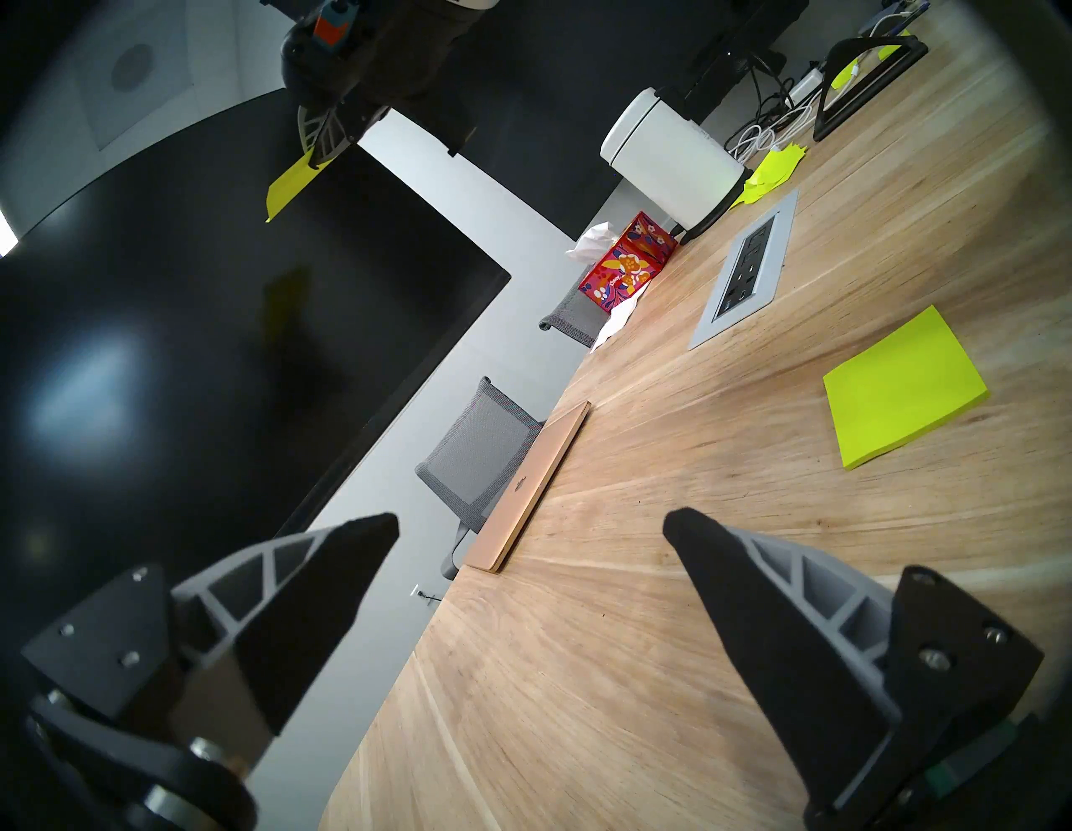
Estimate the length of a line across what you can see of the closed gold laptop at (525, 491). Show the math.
True size ≈ 31.2 cm
Opposite edges: (478, 569), (580, 403)
Apparent size = √((580 − 478)² + (569 − 403)²) = 195 px
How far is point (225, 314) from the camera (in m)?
0.295
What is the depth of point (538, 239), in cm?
261.2
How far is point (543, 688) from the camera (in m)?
0.287
